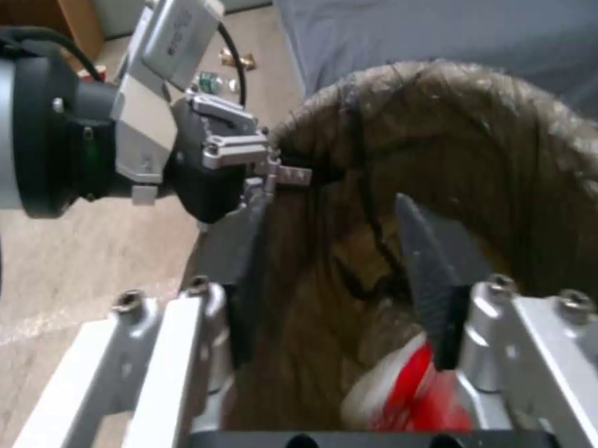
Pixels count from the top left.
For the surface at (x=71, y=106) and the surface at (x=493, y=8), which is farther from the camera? the surface at (x=493, y=8)
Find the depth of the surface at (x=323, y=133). 238 millimetres
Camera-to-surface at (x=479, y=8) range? 635 millimetres
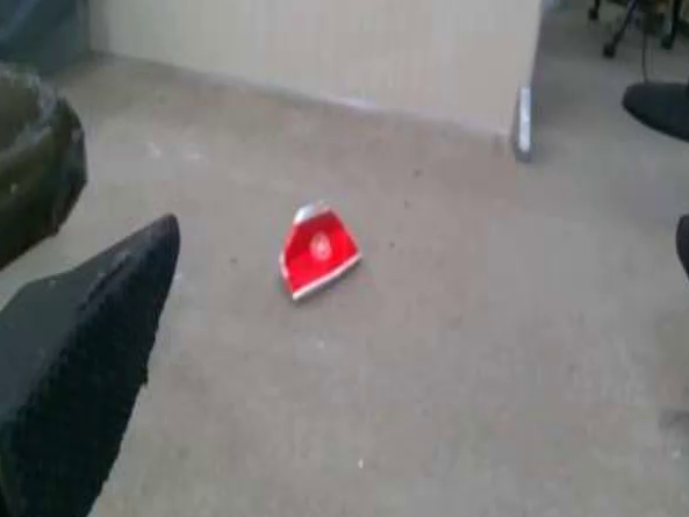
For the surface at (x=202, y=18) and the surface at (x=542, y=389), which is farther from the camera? the surface at (x=202, y=18)
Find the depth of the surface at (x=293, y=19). 1575 millimetres
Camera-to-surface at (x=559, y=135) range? 1575 millimetres
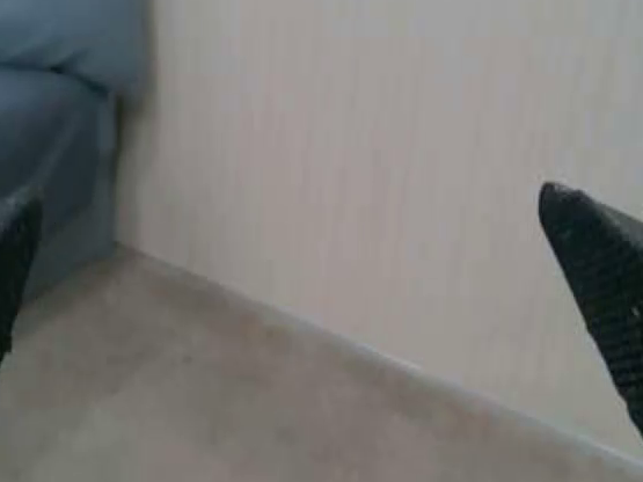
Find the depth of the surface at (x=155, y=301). 1035 millimetres
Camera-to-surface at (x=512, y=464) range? 867 millimetres
